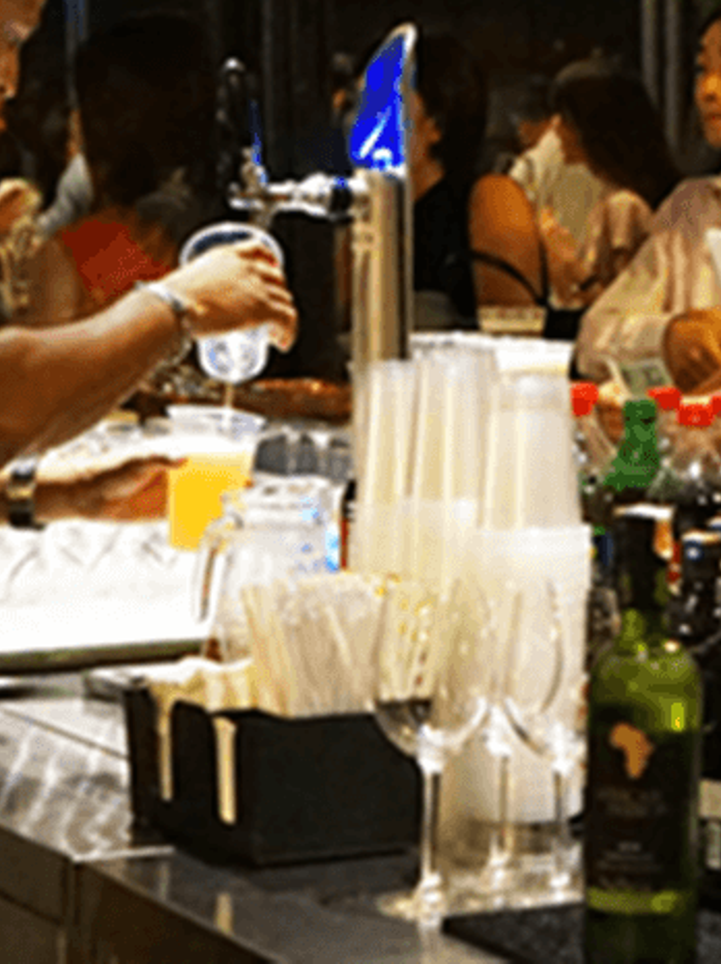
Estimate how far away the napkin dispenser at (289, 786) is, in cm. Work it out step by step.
Endpoints: (129, 767), (420, 805)
Real size ≈ 24.5 cm
Apparent size = √((420 - 129)² + (805 - 767)²) = 293 px
Focal length ≈ 2570 px
Depth = focal length × real size / apparent size = 2570 × 24.5 / 293 = 214.9 cm
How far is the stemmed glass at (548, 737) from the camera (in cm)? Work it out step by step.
Endpoints: (542, 575), (540, 903)
Real size ≈ 24.7 cm
Apparent size = √((542 - 540)² + (903 - 575)²) = 328 px
Depth = focal length × real size / apparent size = 2570 × 24.7 / 328 = 193.5 cm
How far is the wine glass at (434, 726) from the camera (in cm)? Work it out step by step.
Endpoints: (440, 584), (423, 924)
Real size ≈ 25.8 cm
Apparent size = √((440 - 423)² + (924 - 584)²) = 340 px
Depth = focal length × real size / apparent size = 2570 × 25.8 / 340 = 195.0 cm
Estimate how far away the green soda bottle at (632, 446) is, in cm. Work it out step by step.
Endpoints: (650, 398), (621, 504)
Real size ≈ 10.2 cm
Apparent size = √((650 - 621)² + (504 - 398)²) = 110 px
Depth = focal length × real size / apparent size = 2570 × 10.2 / 110 = 238.3 cm
